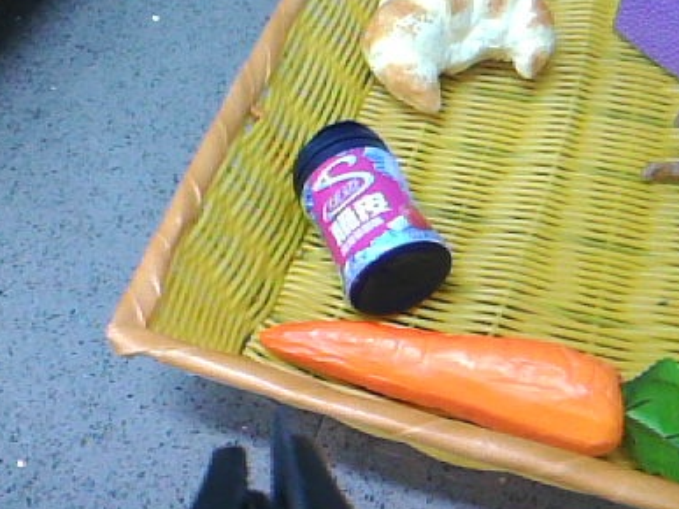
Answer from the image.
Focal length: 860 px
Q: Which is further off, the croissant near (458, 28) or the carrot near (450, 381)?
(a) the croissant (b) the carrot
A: a
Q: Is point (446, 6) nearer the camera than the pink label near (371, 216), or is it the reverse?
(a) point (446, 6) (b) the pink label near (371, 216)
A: b
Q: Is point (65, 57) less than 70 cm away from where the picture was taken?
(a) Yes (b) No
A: a
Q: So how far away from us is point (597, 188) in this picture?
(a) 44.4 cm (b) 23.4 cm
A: a
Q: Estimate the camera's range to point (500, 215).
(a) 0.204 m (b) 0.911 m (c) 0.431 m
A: c
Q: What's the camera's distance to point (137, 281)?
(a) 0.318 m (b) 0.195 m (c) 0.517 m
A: a
